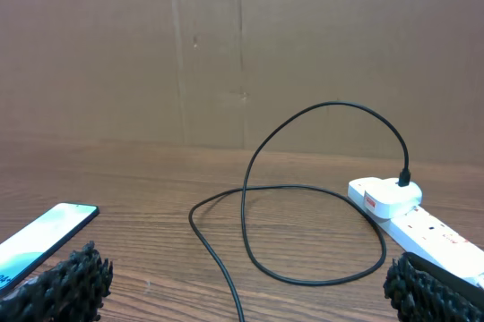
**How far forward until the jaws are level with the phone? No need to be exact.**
7 inches

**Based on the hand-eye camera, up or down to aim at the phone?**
Down

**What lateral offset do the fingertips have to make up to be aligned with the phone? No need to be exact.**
12 inches left

